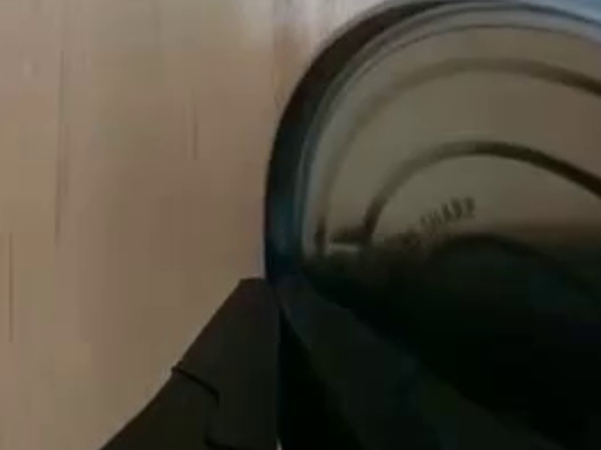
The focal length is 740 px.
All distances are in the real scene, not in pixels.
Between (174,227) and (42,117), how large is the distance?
0.026 meters

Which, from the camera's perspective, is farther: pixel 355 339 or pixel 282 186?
pixel 282 186

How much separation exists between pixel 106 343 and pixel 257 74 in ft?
0.160

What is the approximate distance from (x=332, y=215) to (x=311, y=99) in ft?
0.061

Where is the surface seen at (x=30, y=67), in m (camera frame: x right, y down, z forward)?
(-0.040, -0.023, 0.104)

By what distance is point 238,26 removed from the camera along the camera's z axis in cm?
10.9

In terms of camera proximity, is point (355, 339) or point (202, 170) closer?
point (355, 339)

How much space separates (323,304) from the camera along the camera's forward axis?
3.79 inches

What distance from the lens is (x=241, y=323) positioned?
0.290 ft

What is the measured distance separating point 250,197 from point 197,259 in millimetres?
13

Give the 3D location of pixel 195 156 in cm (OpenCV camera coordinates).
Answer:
(-1.6, -1.1, 11.2)

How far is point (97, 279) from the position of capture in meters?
0.114

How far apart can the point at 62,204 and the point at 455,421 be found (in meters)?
0.068

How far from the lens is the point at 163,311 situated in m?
0.117

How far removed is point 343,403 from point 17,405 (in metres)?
0.068

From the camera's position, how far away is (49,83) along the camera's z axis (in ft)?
0.345

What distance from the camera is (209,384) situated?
7.2cm

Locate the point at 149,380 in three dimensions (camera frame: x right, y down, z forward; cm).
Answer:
(-2.5, 2.5, 11.9)

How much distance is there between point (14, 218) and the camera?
0.109 metres

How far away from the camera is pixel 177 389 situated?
2.78 inches
